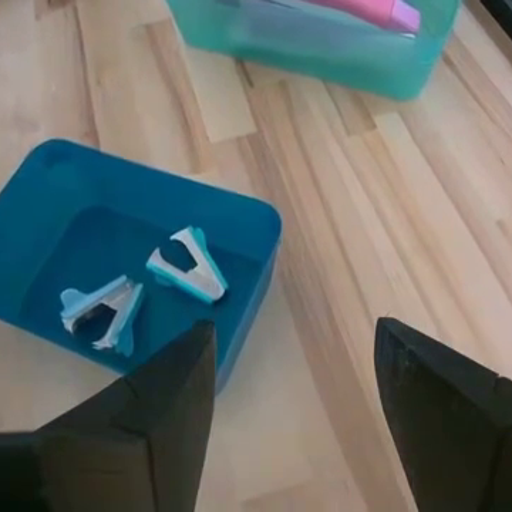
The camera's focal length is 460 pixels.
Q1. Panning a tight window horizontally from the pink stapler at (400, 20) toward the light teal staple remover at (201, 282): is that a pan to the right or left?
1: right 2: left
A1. 2

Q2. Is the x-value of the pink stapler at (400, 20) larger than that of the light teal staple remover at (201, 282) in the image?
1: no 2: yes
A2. 2

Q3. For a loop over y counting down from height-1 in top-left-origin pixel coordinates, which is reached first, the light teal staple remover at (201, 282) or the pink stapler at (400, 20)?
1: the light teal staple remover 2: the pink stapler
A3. 1

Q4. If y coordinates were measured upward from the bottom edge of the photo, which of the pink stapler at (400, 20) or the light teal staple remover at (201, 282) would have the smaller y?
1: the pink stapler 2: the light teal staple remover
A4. 2

